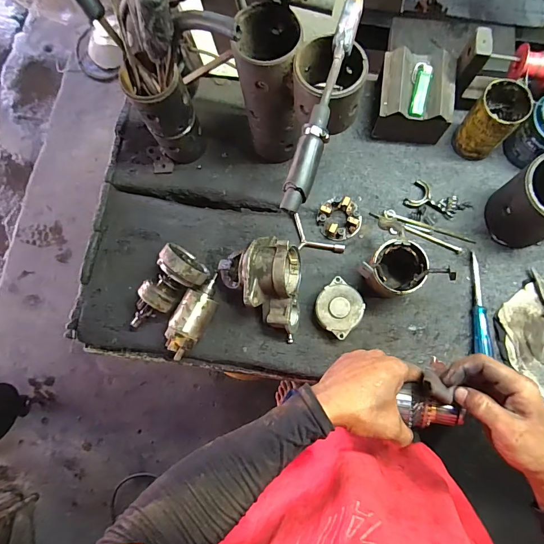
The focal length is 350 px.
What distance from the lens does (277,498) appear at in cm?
41.0

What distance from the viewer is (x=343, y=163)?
2.101 ft

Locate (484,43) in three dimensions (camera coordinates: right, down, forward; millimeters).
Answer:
(314, -335, 498)

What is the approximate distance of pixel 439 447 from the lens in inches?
47.01

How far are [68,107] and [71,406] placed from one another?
1398 mm

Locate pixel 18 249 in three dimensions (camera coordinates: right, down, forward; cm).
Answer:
(-109.3, -9.3, 163.3)

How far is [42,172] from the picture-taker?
179.3 cm

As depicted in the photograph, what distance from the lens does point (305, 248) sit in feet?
2.02

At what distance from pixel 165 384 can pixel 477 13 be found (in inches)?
69.99

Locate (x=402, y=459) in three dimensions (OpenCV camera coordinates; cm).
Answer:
(18.9, 26.8, 48.3)

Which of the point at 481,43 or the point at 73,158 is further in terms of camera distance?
the point at 73,158

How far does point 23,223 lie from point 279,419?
1768mm

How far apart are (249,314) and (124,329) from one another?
21.7cm

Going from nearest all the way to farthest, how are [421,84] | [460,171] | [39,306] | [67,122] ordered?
[421,84]
[460,171]
[39,306]
[67,122]

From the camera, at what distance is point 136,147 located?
2.256 ft

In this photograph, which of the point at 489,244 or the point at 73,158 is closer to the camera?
the point at 489,244

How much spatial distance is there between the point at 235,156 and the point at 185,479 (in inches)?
20.50

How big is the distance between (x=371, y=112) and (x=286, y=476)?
2.045 ft

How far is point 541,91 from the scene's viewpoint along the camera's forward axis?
1.788 feet

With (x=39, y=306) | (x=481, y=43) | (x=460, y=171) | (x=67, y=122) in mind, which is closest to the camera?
(x=481, y=43)

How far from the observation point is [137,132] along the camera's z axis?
69.0cm

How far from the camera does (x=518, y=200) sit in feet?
1.64
